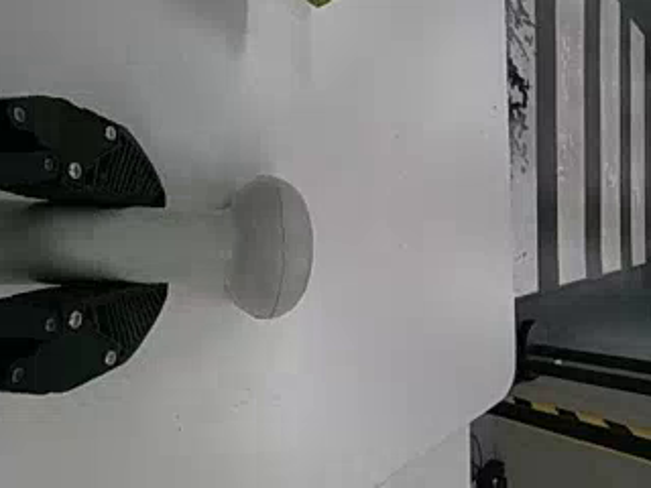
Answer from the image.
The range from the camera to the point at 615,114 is 3.742 m.
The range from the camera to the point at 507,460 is 2.138 m.
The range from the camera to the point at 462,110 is 0.434 m.
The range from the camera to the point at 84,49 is 0.194 m.
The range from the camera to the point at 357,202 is 0.325 m.
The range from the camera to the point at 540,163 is 2.593 m.
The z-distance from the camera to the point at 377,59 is 0.341 m.
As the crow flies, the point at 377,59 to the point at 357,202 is 0.114 m.
